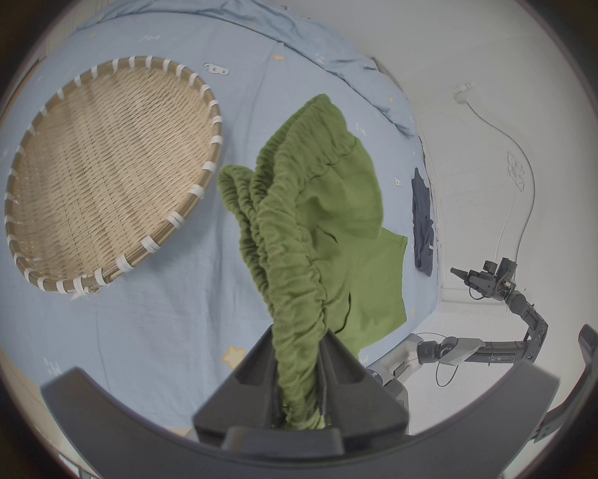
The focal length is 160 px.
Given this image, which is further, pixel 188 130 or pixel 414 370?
pixel 414 370

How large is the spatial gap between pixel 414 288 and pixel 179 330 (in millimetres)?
688

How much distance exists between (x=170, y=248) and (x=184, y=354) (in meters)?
0.14

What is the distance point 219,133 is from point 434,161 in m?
1.24

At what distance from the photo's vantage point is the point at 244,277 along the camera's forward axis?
206 mm

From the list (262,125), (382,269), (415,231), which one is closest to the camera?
(262,125)

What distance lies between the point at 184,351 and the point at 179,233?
0.15m

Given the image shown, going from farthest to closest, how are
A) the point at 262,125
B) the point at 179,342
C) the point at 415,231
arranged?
the point at 415,231
the point at 262,125
the point at 179,342

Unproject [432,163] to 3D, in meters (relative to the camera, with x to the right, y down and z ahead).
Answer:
(0.874, -0.496, 0.805)

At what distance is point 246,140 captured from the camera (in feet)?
0.72

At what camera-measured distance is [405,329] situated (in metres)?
0.47

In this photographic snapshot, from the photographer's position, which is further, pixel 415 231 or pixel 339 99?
pixel 415 231

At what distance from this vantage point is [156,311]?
142 mm

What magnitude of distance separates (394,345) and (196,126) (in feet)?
2.32

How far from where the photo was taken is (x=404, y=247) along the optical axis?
0.45 meters

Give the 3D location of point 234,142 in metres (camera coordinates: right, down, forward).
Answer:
(-0.094, -0.144, 0.207)

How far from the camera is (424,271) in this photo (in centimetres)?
56.0

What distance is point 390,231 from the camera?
0.40 metres

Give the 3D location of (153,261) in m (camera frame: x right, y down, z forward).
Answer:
(-0.167, 0.025, 0.146)

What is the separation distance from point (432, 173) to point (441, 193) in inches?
5.97

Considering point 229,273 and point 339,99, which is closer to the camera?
point 229,273

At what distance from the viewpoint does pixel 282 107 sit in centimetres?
26.3

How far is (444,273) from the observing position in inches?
28.31
